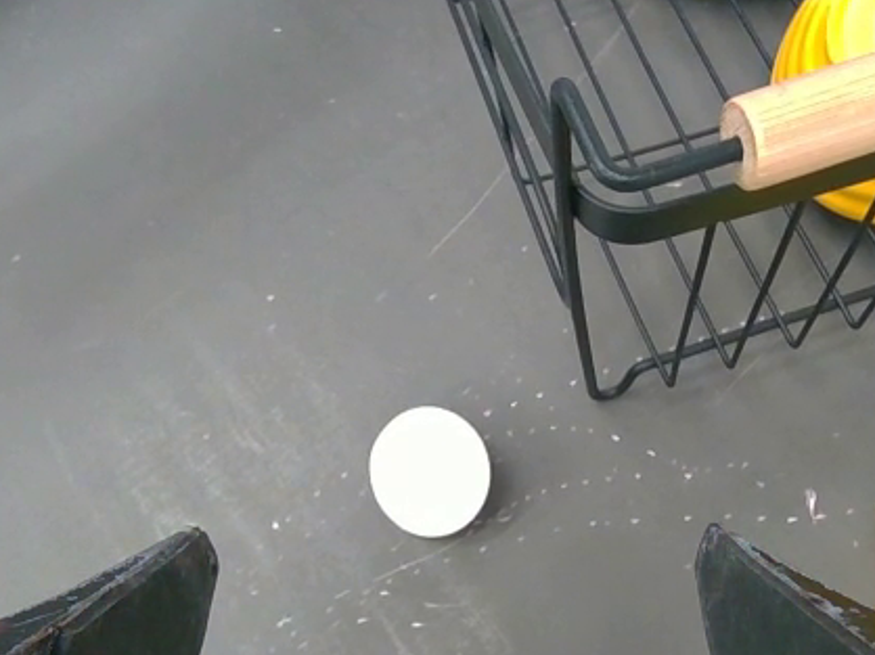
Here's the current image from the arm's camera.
How wide is the white disc from the gripper's point of view? (in inches) Round it.
2
The wooden stick — depth? (in inches) Round it.
6
What is the true 3D distance from the rack @ (612,55) to the wooden stick @ (836,114)? (in inches) Round it.
11
